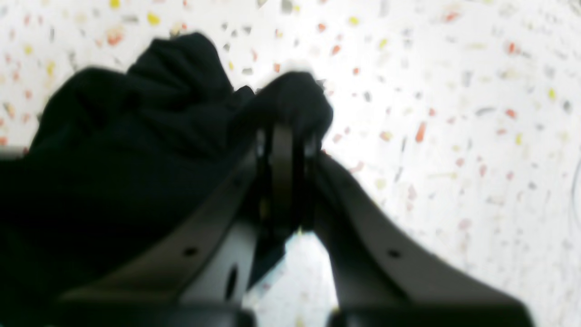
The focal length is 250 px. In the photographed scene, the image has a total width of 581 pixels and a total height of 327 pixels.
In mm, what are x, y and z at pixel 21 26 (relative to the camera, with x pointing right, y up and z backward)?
(-241, 123, -216)

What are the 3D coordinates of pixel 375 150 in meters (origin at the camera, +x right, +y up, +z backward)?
(0.080, 0.013, -0.236)

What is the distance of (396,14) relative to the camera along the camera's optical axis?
0.725ft

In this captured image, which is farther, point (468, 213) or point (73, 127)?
point (468, 213)

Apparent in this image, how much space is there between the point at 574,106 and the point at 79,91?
438 mm

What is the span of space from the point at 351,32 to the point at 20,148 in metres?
0.326

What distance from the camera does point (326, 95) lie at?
230 mm

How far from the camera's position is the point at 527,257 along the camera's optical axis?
0.828 feet

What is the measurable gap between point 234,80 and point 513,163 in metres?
0.279

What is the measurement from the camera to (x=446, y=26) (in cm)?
22.3

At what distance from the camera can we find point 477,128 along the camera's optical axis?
235 millimetres

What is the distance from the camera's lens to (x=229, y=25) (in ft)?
0.724

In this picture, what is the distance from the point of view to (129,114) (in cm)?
19.4

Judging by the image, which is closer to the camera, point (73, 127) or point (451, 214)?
point (73, 127)

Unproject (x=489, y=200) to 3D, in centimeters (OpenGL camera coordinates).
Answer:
(19.6, -3.6, -24.4)

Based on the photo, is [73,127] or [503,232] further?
[503,232]

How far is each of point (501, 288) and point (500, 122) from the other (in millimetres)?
172

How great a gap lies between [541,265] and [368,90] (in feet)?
0.846

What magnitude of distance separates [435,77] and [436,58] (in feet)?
0.054

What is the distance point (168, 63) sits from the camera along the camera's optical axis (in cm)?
19.5

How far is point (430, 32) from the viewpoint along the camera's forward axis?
0.732 ft
